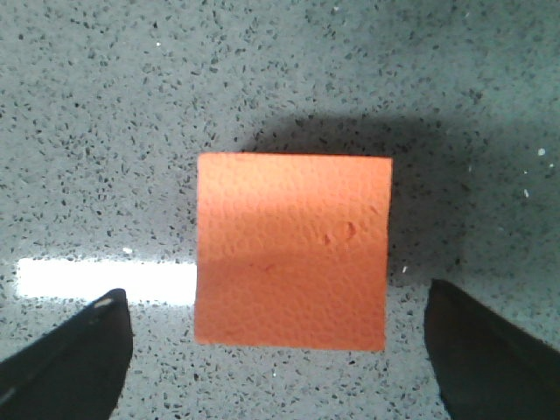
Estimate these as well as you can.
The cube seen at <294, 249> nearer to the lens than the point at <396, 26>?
Yes
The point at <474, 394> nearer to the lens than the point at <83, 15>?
Yes
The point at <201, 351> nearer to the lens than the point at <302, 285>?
No
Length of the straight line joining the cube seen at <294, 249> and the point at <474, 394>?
2.4 in
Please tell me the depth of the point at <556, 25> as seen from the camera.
7.4 in
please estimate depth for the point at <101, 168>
7.7 in
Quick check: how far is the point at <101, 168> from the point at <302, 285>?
4.5 in
